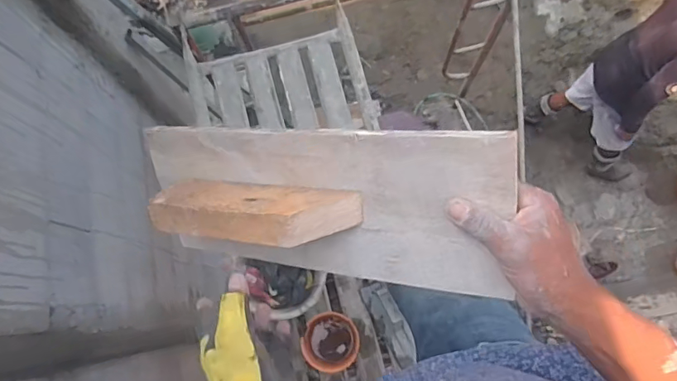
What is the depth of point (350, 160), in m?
0.427
